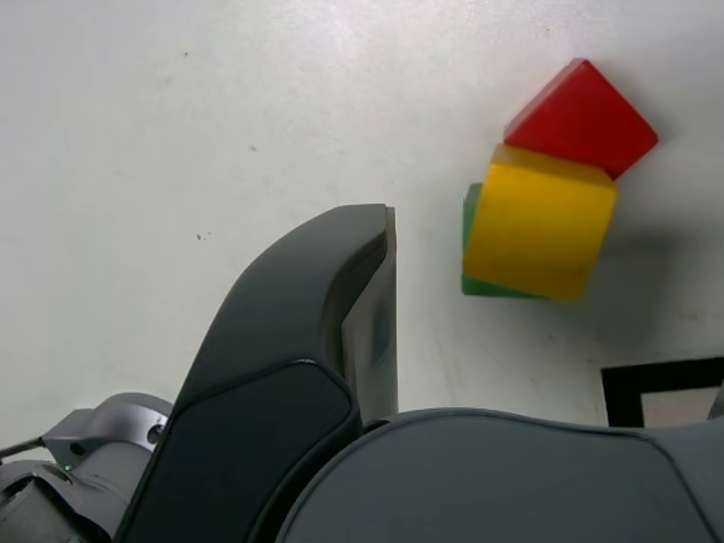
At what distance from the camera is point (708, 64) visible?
19.3 centimetres

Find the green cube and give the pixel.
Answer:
(468, 209)

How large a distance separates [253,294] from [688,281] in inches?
8.57

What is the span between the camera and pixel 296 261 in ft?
0.317

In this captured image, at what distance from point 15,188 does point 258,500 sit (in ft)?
1.086

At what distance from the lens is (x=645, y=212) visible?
22.1cm

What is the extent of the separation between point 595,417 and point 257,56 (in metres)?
0.252

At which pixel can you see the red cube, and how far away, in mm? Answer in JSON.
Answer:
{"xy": [581, 118], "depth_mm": 198}

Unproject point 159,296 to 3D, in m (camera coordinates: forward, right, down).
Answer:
(0.315, -0.124, 0.016)

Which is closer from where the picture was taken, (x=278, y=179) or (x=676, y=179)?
(x=676, y=179)

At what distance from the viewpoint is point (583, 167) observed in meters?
0.199

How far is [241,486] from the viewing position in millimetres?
62

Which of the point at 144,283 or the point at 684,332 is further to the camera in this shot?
the point at 144,283

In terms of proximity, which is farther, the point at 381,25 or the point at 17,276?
the point at 17,276

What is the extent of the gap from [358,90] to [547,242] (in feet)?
0.362

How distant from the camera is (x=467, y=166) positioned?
9.21 inches

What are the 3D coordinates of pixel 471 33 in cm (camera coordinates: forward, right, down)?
(21.2, 4.6, -10.0)

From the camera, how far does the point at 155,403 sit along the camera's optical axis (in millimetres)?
345

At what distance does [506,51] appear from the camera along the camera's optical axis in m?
0.211

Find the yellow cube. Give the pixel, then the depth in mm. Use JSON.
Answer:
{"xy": [540, 222], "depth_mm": 189}
